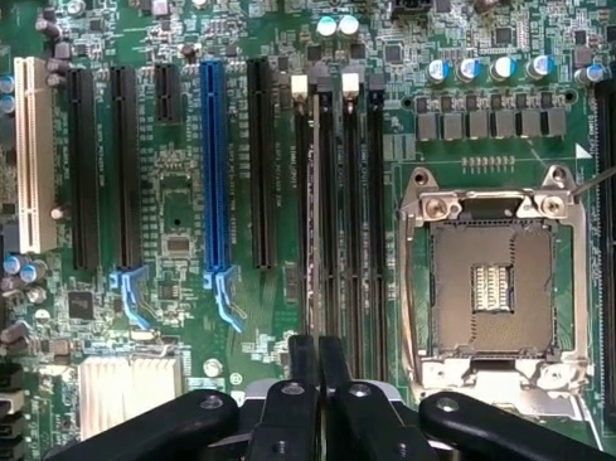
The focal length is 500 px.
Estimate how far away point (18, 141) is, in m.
0.21
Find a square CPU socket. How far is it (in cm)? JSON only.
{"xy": [491, 266], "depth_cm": 20.9}
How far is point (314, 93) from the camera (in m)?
0.21
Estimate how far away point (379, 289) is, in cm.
21.3
